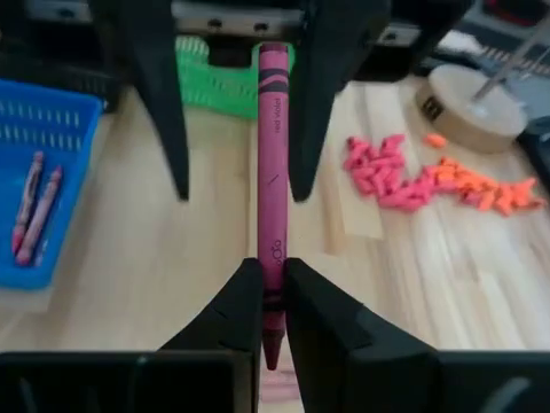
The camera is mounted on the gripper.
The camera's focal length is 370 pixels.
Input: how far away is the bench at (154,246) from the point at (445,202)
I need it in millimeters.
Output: Estimated: 318 mm.
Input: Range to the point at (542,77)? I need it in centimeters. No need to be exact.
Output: It's roughly 290 cm from the lens.
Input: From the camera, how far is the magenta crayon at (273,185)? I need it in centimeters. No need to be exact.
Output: About 10 cm.
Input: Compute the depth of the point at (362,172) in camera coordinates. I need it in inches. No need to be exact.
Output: I'd estimate 16 in.
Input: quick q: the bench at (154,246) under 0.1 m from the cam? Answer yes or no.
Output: No.
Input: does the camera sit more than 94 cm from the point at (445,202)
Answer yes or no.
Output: No.
